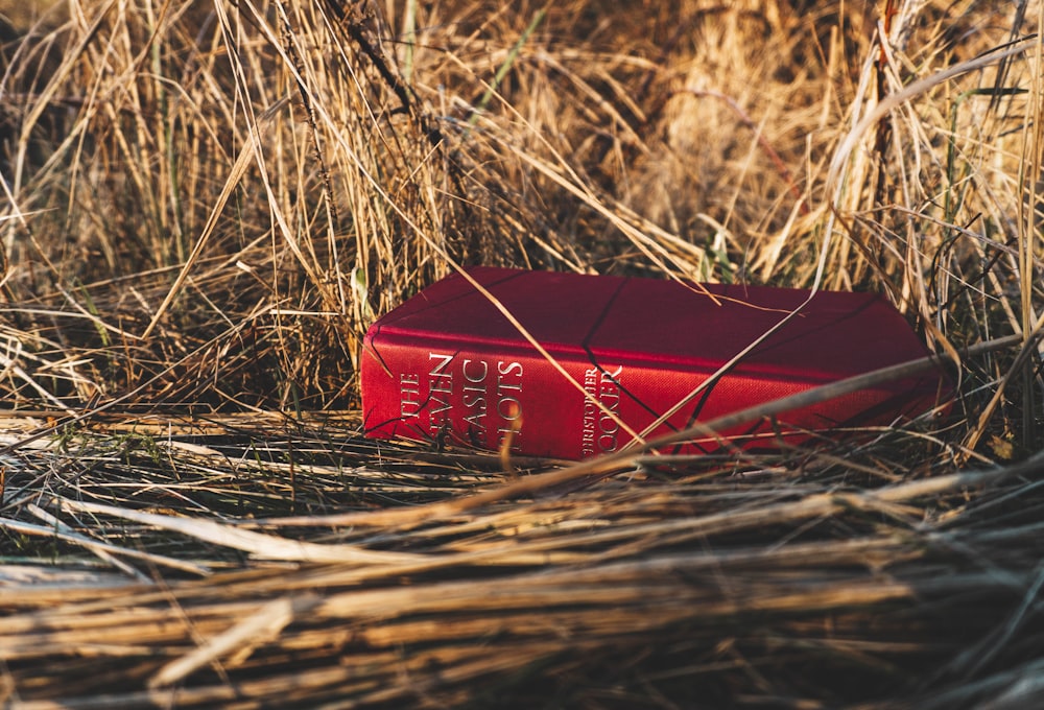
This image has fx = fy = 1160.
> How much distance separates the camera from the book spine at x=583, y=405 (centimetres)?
roughly 46.1 cm
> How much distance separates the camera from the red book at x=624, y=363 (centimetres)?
roughly 45.3 cm
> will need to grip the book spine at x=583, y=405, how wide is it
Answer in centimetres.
roughly 4.0 cm
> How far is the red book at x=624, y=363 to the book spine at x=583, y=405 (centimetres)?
roughly 2.4 cm
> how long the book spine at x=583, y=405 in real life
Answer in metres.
roughly 0.229 m
